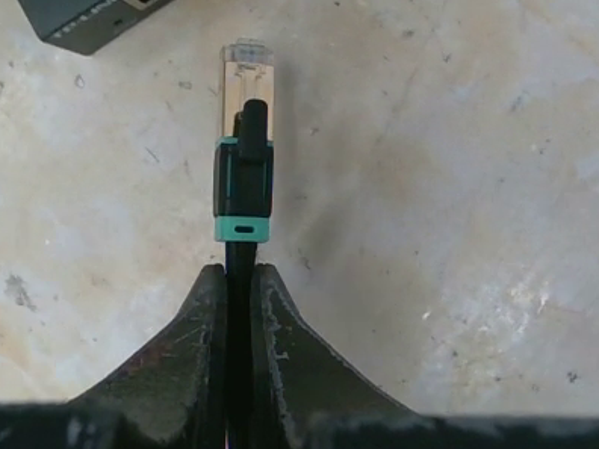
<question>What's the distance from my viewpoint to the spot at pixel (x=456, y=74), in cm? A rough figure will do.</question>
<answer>16 cm or so.</answer>
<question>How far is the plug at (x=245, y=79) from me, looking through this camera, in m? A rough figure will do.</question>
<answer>About 0.14 m from the camera.</answer>
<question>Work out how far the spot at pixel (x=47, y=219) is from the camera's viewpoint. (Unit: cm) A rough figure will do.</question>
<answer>That's 17 cm.</answer>
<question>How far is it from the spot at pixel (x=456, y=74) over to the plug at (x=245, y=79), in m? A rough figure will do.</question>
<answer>0.05 m or so.</answer>
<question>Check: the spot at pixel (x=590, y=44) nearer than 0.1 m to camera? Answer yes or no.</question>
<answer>No</answer>
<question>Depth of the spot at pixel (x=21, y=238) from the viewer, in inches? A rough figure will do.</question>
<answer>About 7 in from the camera.</answer>
